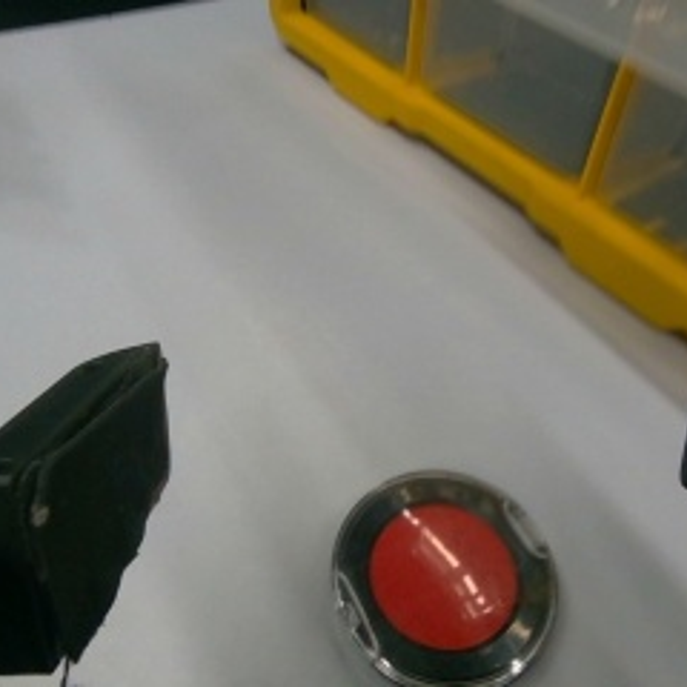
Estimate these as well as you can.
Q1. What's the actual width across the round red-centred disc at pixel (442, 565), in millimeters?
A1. That'd be about 39 millimeters.

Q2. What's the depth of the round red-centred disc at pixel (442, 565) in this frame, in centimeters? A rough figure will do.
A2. The depth is 17 centimeters.

